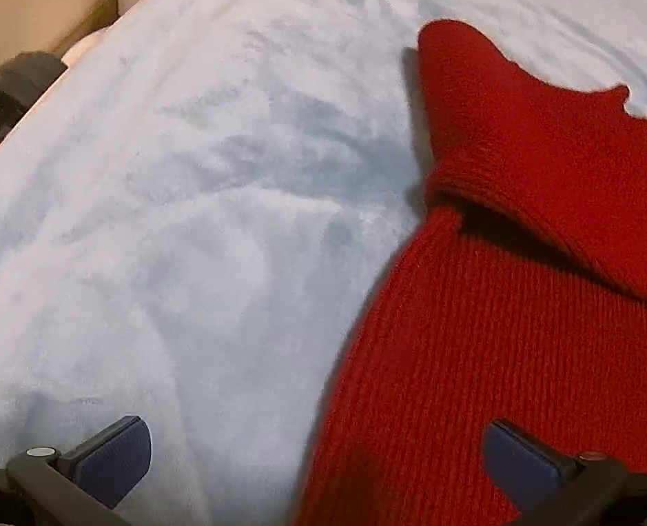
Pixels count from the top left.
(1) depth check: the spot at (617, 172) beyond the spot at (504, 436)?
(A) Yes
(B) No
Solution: A
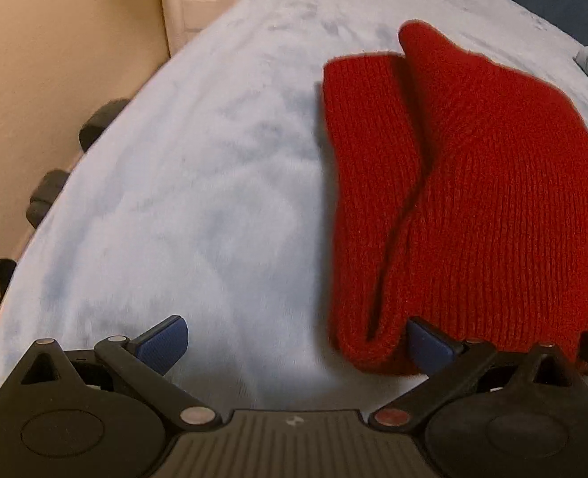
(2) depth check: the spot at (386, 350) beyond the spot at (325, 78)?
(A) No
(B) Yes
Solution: A
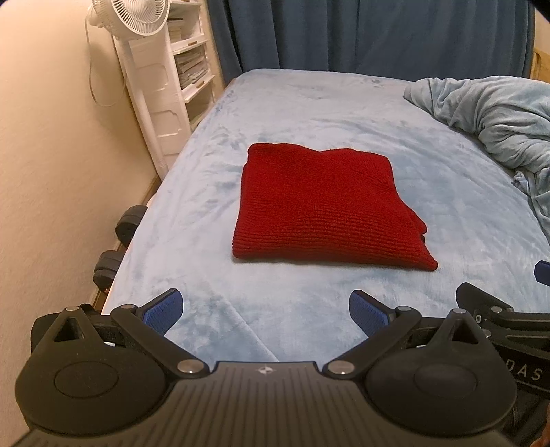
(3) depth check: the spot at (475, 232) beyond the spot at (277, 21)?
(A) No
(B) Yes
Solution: A
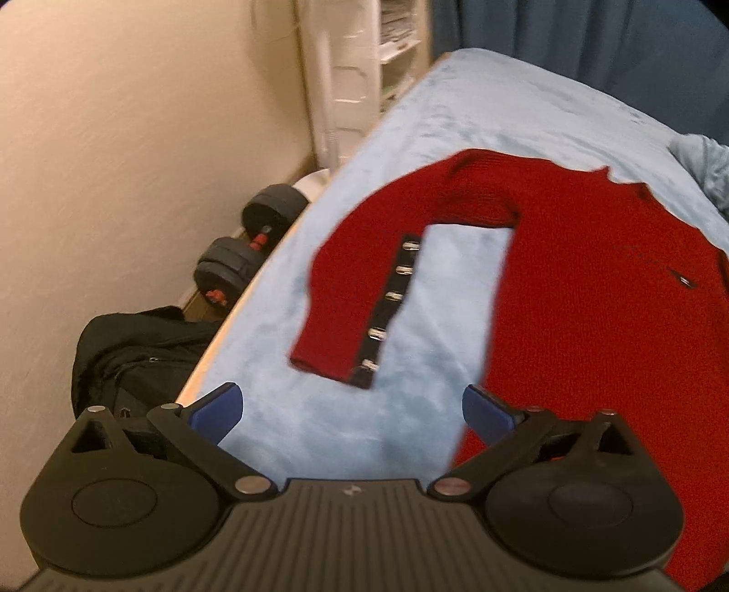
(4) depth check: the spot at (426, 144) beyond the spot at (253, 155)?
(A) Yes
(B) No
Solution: B
